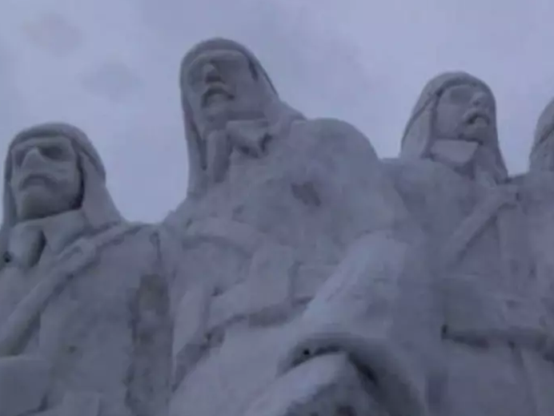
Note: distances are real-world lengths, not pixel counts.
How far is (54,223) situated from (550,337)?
111 inches

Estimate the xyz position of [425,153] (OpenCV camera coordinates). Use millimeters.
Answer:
(875, -322, 6756)

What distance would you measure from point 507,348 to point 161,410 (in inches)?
65.1

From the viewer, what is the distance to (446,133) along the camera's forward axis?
689 cm

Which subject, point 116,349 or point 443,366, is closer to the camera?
point 443,366

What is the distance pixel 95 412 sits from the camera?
5315 mm

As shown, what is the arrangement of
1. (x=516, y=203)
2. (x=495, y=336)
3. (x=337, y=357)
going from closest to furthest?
(x=337, y=357)
(x=495, y=336)
(x=516, y=203)

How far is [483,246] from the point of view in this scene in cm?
605

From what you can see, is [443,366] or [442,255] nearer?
[443,366]

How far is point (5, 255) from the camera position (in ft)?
21.5

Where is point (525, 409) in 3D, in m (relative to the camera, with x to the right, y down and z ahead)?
(1.09, 0.88, 4.97)

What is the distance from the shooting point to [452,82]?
23.2 feet

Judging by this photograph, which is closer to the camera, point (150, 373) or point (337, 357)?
point (337, 357)

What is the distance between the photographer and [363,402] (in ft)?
12.1

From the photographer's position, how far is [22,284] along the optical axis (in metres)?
6.25

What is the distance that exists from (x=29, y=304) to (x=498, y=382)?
2407 millimetres

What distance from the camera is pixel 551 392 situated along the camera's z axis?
509 centimetres

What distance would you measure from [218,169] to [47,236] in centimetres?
100

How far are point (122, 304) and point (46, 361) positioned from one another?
1.88ft

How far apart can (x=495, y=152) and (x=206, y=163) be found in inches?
68.2

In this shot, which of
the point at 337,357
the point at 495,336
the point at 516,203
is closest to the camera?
the point at 337,357

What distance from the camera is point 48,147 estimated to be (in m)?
6.78

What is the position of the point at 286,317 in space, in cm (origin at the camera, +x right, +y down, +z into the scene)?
(4, 48, 499)
